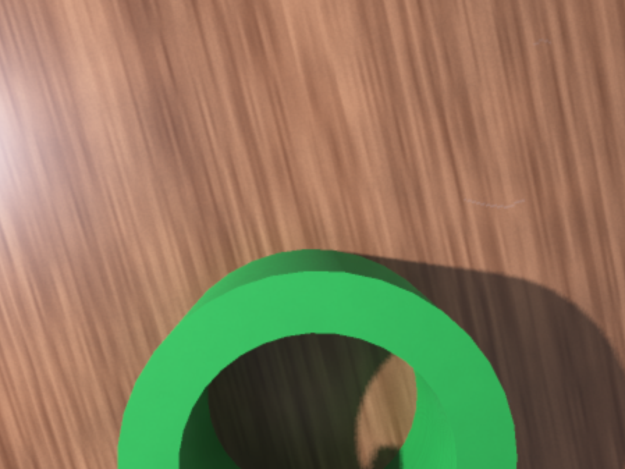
distance camera to point 561,377 (inches) = 7.6
measured depth of point 263,356 (inches) = 7.4
measured depth of point 36,248 (inches) = 7.2
depth to point 145,188 (inches) = 7.1
point 95,53 depth estimate (inches) = 7.0
point 439,54 → point 263,356 length (inches) = 4.8
point 439,54 camera depth (inches) = 7.1
